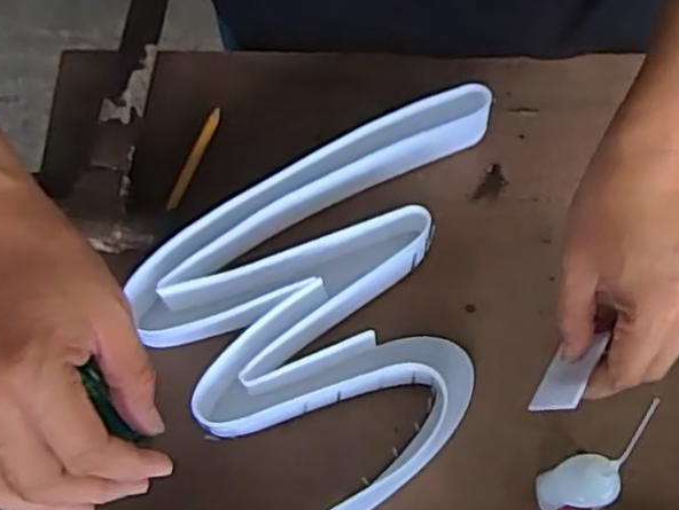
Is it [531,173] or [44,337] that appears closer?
[44,337]

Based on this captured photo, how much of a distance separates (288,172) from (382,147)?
0.219 feet

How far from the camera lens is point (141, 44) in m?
0.578

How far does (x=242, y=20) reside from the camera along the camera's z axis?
587 millimetres

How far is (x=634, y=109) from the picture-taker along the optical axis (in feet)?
1.242

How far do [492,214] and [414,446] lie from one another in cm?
17.4

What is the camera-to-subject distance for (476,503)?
1.496 feet

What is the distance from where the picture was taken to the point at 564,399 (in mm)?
418

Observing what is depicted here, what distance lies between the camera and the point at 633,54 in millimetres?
554

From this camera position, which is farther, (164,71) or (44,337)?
(164,71)

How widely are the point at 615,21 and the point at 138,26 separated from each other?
1.131ft

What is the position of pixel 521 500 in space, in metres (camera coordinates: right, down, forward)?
(0.113, 0.153, 0.453)

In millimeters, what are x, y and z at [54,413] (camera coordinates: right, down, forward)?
(-120, 68, 324)

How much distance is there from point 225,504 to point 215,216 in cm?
18.6

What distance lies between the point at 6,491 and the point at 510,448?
284mm

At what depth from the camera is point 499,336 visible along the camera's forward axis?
0.493m

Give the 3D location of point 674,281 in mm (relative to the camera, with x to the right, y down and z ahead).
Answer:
(169, 14, 371)

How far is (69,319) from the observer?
337mm

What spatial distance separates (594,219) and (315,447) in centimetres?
22.4

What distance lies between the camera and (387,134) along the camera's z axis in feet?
1.730
